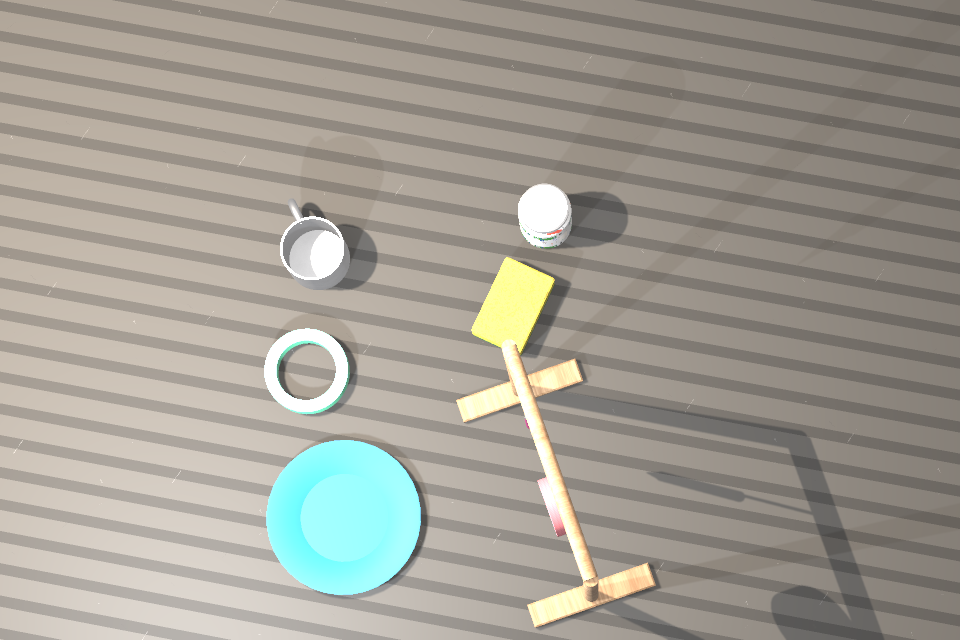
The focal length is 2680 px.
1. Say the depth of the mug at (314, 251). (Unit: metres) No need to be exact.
3.4 m.
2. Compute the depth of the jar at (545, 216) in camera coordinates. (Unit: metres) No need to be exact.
3.3 m.
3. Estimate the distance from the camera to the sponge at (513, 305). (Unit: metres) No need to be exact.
3.4 m.
